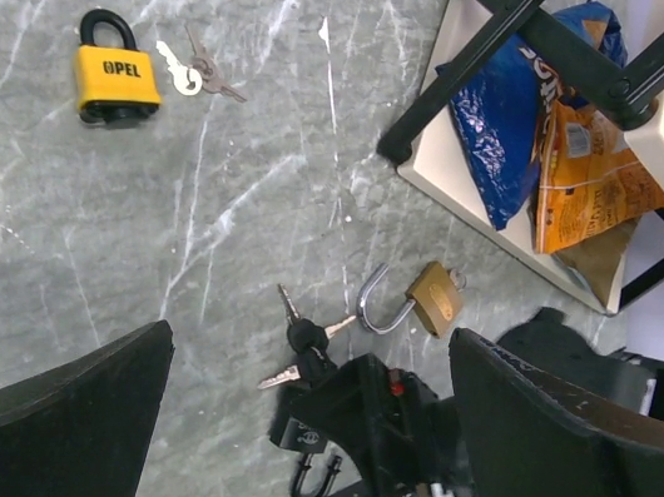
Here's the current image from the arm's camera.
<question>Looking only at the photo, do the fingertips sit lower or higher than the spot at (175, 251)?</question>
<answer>Lower.</answer>
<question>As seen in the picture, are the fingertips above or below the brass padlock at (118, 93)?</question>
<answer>Below.</answer>
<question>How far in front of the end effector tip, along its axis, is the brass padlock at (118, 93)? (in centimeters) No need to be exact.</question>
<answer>19 cm.</answer>
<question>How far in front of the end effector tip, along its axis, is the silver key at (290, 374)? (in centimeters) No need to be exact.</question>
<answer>12 cm.</answer>
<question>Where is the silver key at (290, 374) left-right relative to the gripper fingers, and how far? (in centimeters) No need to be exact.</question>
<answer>Left 3 cm.</answer>
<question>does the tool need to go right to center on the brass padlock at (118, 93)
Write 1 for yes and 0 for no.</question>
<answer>0</answer>
